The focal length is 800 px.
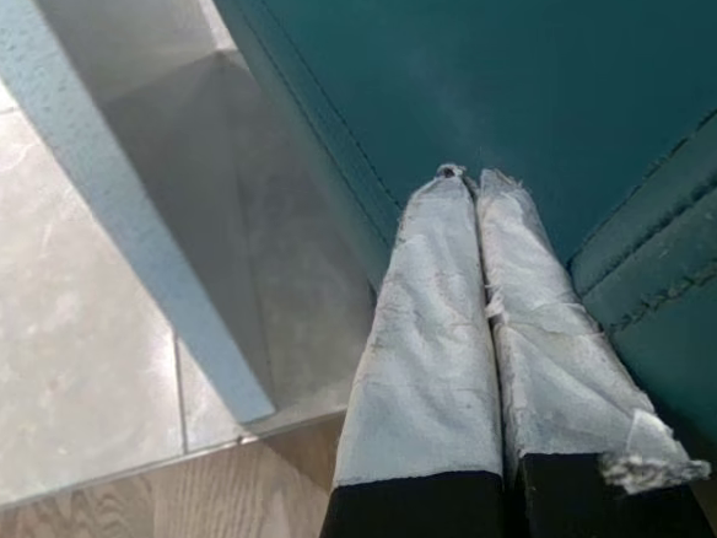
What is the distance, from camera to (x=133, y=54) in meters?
0.607

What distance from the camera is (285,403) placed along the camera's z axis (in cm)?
89.6

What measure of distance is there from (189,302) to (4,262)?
0.511 meters

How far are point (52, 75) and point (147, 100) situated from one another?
18.2cm

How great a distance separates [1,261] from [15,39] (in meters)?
0.713

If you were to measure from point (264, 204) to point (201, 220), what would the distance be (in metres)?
0.374

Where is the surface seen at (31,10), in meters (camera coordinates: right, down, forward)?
(-0.162, -0.129, 0.401)

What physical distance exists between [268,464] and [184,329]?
0.776ft

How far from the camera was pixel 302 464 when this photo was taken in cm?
85.6

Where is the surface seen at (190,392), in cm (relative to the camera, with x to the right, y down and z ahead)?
(-18.8, 13.8, 91.6)

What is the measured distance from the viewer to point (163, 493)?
85.3cm

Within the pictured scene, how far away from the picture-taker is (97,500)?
2.812ft

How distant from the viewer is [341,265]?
0.988m

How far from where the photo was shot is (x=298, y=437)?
0.871m

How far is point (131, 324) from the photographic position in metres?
0.978

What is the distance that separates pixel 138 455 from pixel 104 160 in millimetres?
474

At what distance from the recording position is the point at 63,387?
36.94 inches

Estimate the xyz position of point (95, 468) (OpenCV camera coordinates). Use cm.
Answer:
(-28.1, 21.3, 87.7)
